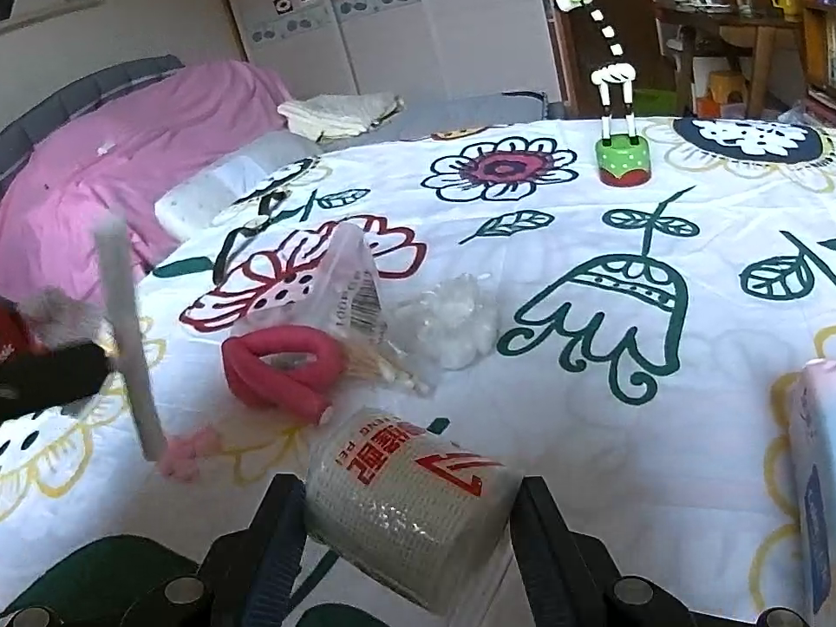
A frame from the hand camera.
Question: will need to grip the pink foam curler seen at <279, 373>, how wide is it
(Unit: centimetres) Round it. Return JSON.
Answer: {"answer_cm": 5}

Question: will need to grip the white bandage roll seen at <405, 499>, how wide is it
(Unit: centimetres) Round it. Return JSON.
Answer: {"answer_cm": 4}

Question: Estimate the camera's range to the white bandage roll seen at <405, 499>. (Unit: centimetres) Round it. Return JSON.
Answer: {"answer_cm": 10}

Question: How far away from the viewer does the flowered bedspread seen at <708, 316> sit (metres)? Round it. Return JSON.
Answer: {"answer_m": 0.25}

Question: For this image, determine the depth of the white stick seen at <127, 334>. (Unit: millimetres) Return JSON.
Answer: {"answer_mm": 158}

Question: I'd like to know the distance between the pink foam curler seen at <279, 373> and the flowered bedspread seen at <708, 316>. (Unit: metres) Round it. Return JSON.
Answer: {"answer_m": 0.23}

